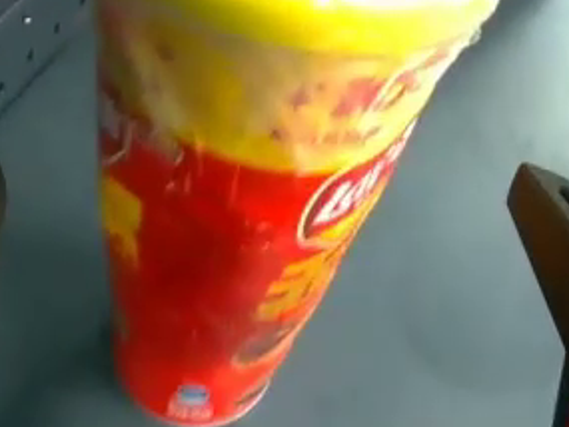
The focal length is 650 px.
Checking point (318, 44) against point (32, 304), the one with less depth is point (318, 44).
Comparing how far point (540, 220) and point (358, 358) are from the camera, the farther is point (358, 358).
Point (78, 252) lies at roughly 0.284m from the camera.
The camera is separated from point (378, 416) by 0.268m.
The z-distance from the camera to point (528, 28) is 0.421m.
Going straight from point (378, 416) to point (528, 28) covers 0.272m.
